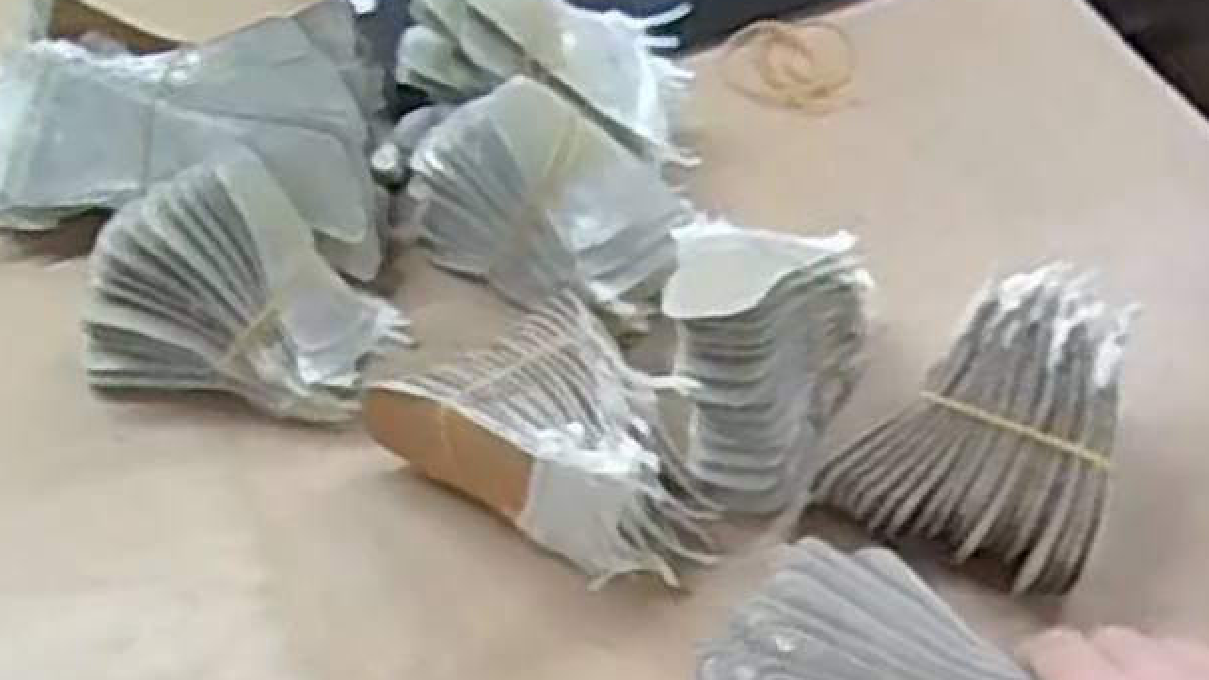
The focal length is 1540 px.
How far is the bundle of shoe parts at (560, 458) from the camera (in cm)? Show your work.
Edge pixels: (549, 299), (678, 587)
Physical span ~ 11.5 cm
Span in pixels = sqrt((678 - 549)**2 + (587 - 299)**2) = 316 px
Distance = focal length * physical span / span in pixels = 1540 * 11.5 / 316 = 56.0 cm
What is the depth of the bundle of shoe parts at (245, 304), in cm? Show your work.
Edge pixels: (80, 323), (408, 323)
Physical span ~ 12.7 cm
Span in pixels = 408 - 80 = 328 px
Distance = focal length * physical span / span in pixels = 1540 * 12.7 / 328 = 59.6 cm
